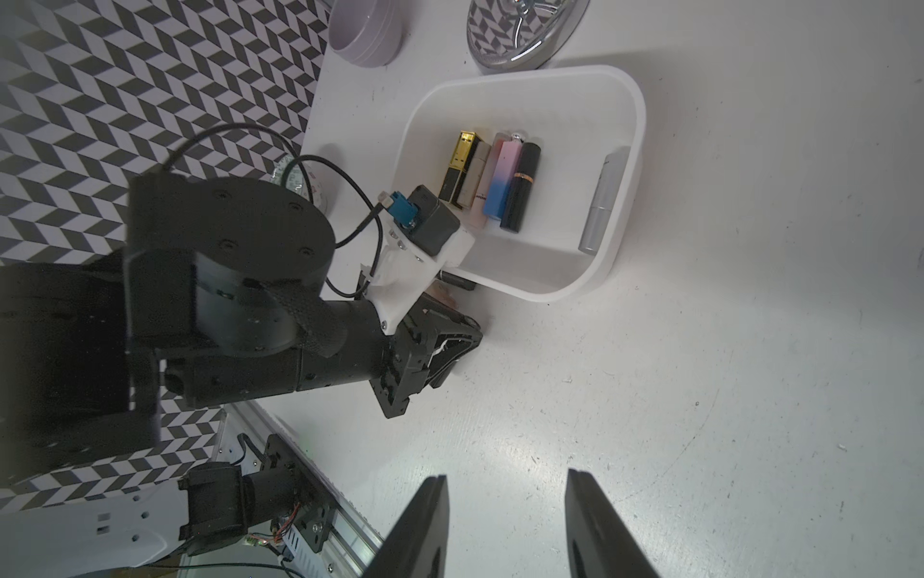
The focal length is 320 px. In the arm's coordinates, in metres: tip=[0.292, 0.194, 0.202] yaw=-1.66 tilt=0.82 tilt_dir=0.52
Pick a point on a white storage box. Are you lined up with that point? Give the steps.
White storage box: pixel (575, 111)
Where the gripper would land if lowered straight down: (617, 414)
Error right in the image ≈ -0.013 m
Error up in the image ≈ 0.235 m
Image right, in the arm's axes = (cos(yaw), sin(yaw)) = (cos(-1.66), sin(-1.66)) = (-0.089, -0.996)
Image up, in the arm's axes = (-sin(yaw), cos(yaw)) = (0.996, -0.089)
Move = error right × image right + error up × image up = -0.013 × (-0.089, -0.996) + 0.235 × (0.996, -0.089) = (0.235, -0.008) m
New position = tip + move = (0.292, 0.194) + (0.235, -0.008) = (0.527, 0.186) m
Length of the move = √(0.235² + (-0.008)²) = 0.235 m
Lined up (within 0.02 m)? 0.235 ≥ 0.02, so no
